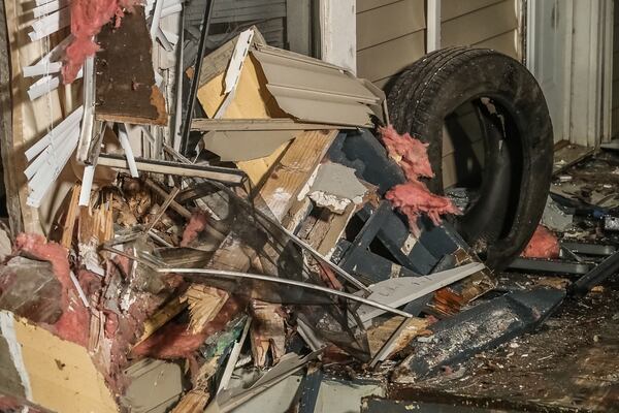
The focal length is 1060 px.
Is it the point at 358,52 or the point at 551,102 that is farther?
the point at 551,102

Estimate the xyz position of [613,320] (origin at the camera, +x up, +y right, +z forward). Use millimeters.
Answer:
(-458, 1222, 4250)

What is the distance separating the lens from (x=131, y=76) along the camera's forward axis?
127 inches

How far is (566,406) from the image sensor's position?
3355 millimetres

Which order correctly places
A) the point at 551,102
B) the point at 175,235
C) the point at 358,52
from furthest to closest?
the point at 551,102
the point at 358,52
the point at 175,235

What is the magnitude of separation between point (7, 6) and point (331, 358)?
1616 mm

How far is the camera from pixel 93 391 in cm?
341

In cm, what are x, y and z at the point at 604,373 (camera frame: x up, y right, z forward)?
(-58, 102, 367)

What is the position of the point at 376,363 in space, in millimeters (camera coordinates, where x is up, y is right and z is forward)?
(-554, 234, 3719)

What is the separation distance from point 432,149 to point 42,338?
70.6 inches

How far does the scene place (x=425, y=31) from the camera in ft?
17.1

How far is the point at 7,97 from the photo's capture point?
3.38 m

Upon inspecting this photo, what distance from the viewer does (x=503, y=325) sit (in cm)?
402

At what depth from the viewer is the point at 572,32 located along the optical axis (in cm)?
679

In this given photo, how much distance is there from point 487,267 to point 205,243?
129 centimetres

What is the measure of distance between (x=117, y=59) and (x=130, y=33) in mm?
88

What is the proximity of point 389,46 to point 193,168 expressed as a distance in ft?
6.29

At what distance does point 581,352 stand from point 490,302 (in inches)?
15.7

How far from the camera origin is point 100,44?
3.20 metres

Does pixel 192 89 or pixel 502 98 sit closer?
pixel 192 89

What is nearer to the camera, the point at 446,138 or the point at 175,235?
the point at 175,235

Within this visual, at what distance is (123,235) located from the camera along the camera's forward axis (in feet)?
11.4

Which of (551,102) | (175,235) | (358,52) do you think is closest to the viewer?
(175,235)
